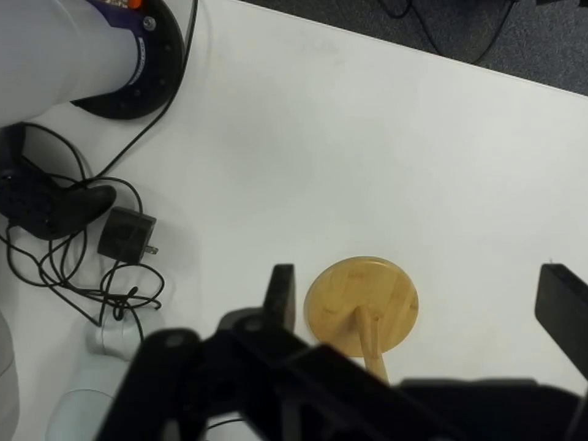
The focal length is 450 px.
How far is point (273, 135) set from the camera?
570 millimetres

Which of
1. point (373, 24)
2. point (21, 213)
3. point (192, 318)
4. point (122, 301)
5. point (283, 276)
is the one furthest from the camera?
point (373, 24)

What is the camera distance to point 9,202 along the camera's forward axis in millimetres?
551

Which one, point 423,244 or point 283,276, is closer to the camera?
point 283,276

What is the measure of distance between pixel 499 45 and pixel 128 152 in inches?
44.68

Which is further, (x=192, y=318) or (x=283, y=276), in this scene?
(x=192, y=318)

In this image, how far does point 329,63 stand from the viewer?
0.540 meters

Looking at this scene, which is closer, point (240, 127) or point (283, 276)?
point (283, 276)

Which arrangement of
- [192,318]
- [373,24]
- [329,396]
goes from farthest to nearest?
1. [373,24]
2. [192,318]
3. [329,396]

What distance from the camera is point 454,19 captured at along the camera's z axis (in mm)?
1247

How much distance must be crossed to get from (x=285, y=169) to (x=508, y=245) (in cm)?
33.2

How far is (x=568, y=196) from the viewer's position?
0.592m

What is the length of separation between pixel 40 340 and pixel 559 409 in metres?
0.736

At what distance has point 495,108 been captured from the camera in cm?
55.5

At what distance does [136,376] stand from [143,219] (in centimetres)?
50.5

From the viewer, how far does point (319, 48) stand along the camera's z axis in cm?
53.5

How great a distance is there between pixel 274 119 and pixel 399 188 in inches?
7.34

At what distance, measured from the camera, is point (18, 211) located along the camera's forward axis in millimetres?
555

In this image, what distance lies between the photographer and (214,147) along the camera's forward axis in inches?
22.69

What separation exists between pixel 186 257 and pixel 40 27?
14.58 inches

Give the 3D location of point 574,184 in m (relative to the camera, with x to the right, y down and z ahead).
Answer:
(0.382, -0.049, 0.586)

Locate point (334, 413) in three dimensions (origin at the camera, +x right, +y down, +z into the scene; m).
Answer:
(0.007, 0.035, 0.081)

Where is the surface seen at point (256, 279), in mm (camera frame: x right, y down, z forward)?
(-53, 84, 642)
